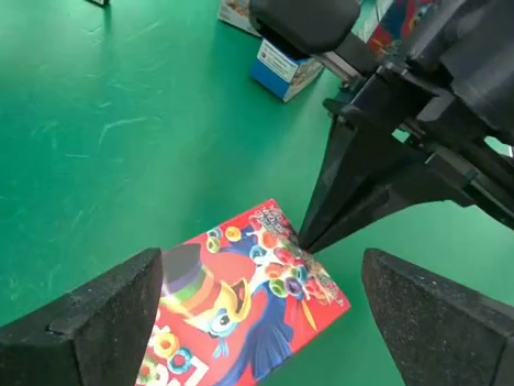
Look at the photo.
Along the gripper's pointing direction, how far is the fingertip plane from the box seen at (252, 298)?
6.2 cm.
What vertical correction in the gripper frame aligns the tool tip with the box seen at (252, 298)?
5.6 cm down.
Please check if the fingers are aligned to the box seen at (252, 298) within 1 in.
nope
